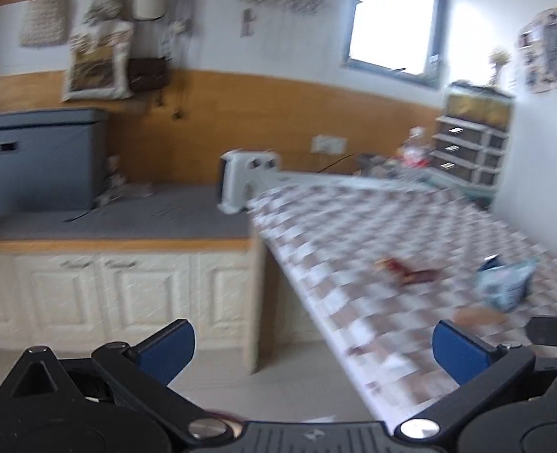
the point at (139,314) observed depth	126cm
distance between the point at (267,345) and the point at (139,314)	51cm
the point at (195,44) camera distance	147cm
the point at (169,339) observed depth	12cm
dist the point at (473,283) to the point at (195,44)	150cm
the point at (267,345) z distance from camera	137cm
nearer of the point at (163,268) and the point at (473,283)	the point at (473,283)
